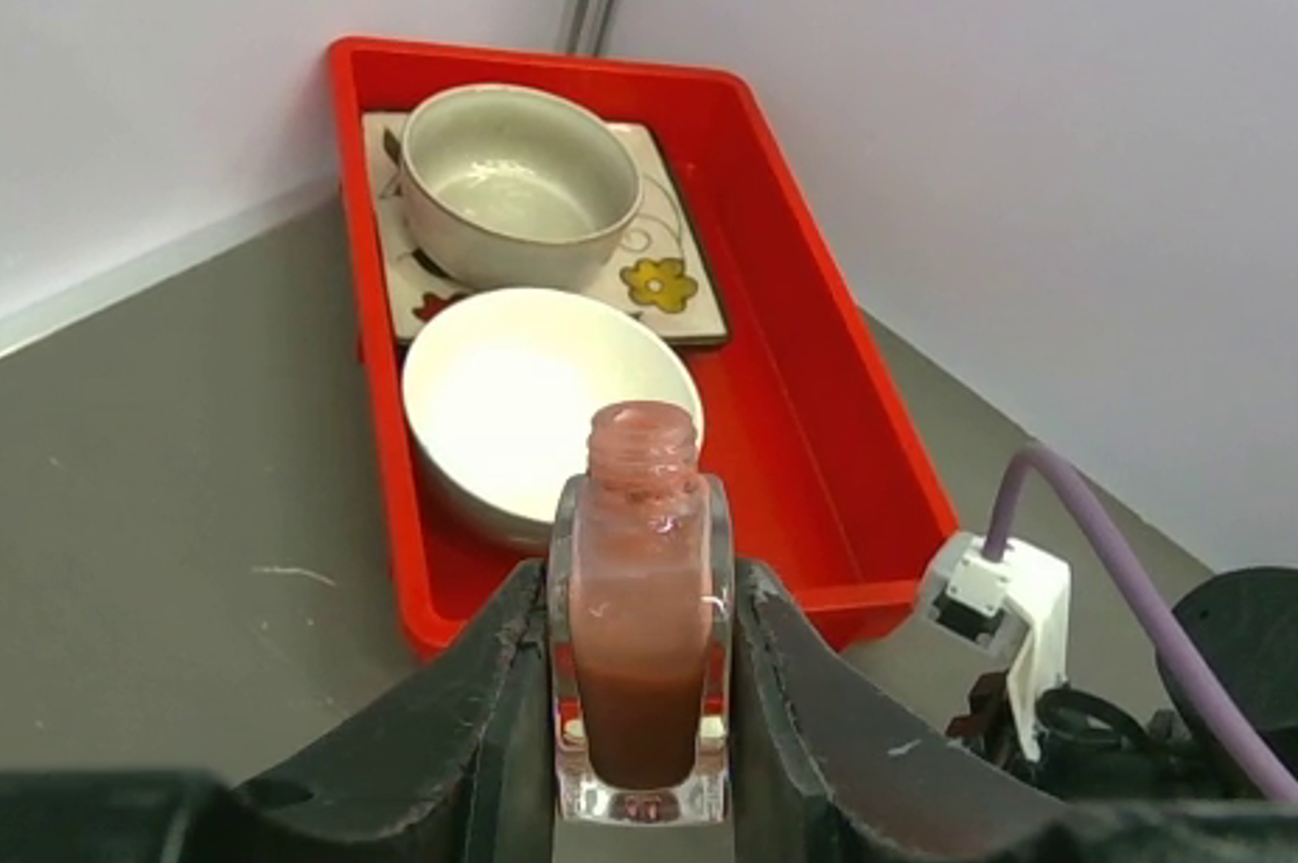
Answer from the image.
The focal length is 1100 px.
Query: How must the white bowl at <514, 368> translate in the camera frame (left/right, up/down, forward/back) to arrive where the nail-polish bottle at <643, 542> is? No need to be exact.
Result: 0.07 m to the right, 0.05 m down and 0.48 m back
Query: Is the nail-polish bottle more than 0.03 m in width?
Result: no
